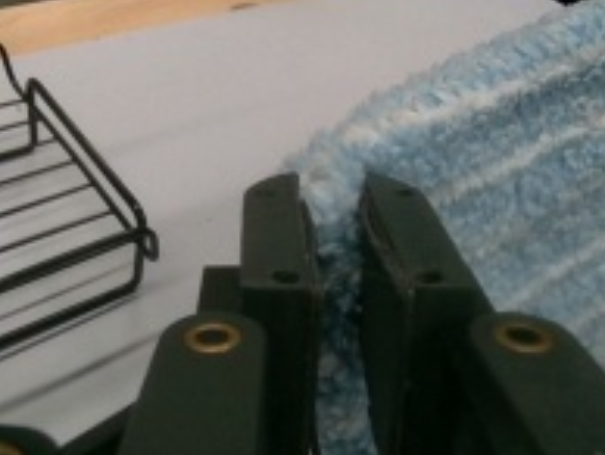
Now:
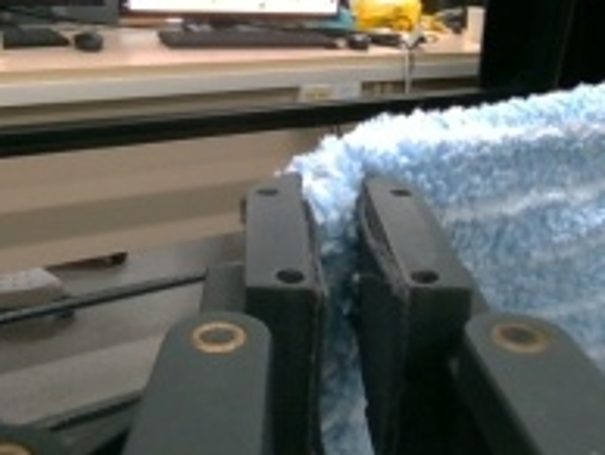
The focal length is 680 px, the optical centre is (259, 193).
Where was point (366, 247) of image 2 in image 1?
on the gripper
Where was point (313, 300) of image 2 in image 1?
on the gripper
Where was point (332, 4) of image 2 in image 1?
out of view
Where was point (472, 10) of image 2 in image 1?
out of view
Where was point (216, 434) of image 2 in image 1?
on the gripper
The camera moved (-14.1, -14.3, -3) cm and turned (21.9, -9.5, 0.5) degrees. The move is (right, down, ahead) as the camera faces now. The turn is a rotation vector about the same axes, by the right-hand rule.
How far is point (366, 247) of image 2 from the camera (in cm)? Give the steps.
In image 1: it moves with the camera, so can't triangulate
Estimated depth ≈ 9.5 cm
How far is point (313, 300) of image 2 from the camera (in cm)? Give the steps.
In image 1: it moves with the camera, so can't triangulate
Estimated depth ≈ 8.1 cm
